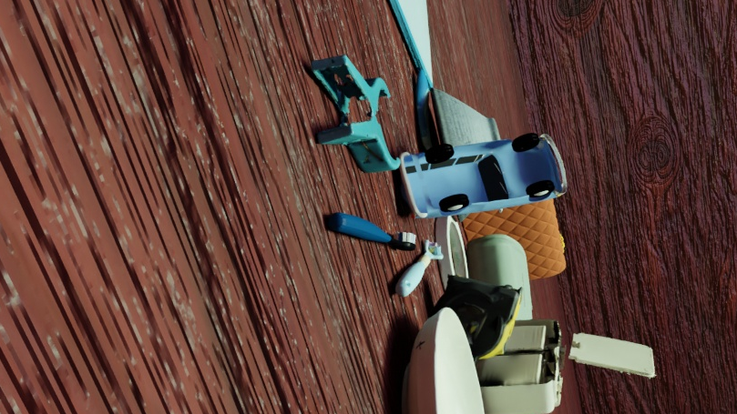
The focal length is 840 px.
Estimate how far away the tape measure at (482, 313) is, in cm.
71.0
